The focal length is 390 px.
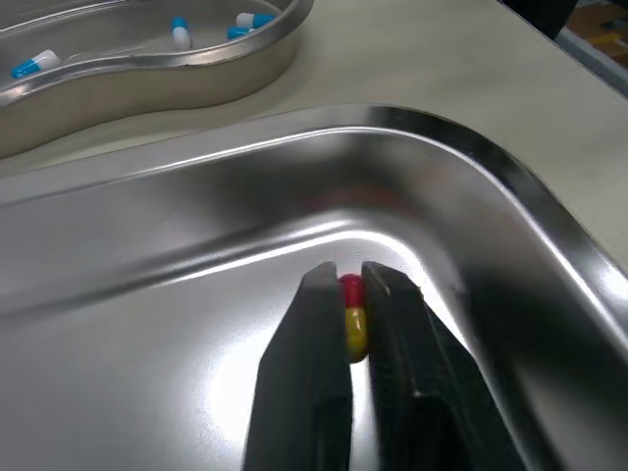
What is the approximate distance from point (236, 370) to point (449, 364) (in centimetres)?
5.1

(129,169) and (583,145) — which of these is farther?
(583,145)

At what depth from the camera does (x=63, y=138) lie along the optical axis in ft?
0.456

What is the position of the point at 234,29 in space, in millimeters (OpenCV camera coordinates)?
(-36, -90, 167)

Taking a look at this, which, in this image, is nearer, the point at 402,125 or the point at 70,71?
the point at 402,125

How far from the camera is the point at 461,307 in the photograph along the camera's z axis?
0.097 metres

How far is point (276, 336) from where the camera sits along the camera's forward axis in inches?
2.97

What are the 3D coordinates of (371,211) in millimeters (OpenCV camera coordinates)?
(16, -7, 114)

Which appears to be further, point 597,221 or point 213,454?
point 597,221

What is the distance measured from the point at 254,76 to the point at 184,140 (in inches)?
2.24

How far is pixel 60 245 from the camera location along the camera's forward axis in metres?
0.101

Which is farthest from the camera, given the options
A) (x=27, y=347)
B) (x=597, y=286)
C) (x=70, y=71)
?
(x=70, y=71)

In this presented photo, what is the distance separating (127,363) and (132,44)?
0.144 meters

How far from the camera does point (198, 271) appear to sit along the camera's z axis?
107 mm

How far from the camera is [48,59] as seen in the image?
0.160m

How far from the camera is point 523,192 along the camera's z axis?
88mm

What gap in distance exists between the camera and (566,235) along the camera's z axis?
0.265 feet

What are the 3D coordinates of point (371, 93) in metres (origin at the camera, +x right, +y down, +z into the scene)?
(0.021, -0.054, 0.147)

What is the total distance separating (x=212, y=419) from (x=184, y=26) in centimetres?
16.1

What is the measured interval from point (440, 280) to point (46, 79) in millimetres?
135

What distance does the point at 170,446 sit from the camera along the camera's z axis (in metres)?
0.083

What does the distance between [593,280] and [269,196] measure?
0.253 feet

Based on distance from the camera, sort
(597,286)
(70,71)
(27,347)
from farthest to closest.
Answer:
(70,71) > (27,347) > (597,286)
